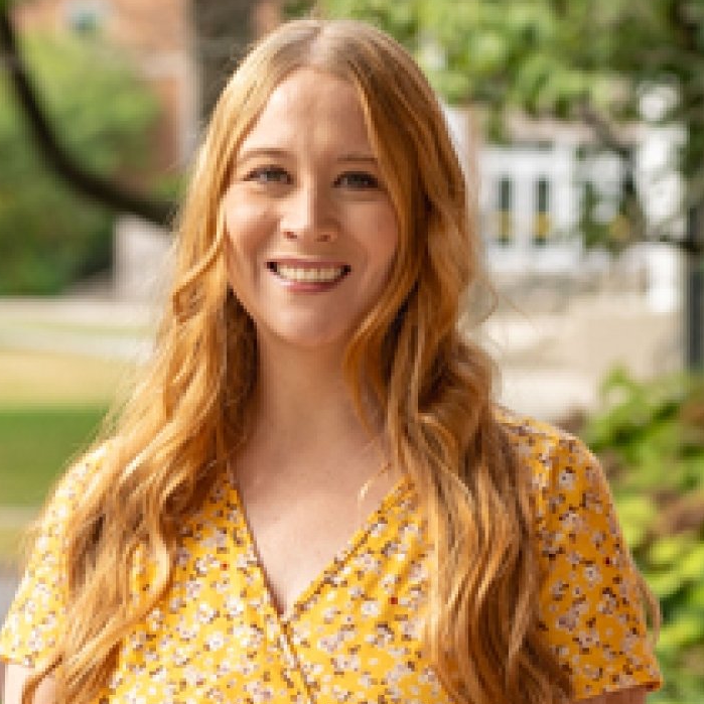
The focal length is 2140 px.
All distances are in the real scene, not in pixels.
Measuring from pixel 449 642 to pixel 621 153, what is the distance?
5827 mm

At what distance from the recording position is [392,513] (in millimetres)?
2446

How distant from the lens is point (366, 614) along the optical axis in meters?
2.37

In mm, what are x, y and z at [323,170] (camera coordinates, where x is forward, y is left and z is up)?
(2442, 32, 207)

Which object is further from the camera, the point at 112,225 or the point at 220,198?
the point at 112,225

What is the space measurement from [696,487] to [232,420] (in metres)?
3.21

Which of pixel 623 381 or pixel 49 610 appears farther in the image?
pixel 623 381

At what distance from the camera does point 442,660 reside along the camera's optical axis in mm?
2314

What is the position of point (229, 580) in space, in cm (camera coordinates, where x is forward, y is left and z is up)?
(245, 14, -26)

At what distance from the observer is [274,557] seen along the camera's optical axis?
247cm

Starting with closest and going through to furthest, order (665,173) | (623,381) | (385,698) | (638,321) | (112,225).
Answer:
(385,698)
(623,381)
(665,173)
(638,321)
(112,225)

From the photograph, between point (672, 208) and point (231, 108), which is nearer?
point (231, 108)

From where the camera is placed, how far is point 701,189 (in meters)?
7.72

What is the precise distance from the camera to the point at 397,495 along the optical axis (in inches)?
96.8

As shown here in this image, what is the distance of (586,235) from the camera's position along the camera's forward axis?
800cm

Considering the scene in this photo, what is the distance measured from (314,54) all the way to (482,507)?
55 cm

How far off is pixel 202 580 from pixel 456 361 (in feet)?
1.32

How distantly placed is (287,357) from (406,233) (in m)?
0.22

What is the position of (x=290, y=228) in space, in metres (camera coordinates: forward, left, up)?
(2.46, 0.07, 0.14)

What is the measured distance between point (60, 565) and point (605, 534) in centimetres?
65

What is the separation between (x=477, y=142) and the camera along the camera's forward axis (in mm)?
10027

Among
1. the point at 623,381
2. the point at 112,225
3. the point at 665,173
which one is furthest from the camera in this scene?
the point at 112,225

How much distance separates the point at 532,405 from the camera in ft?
39.3
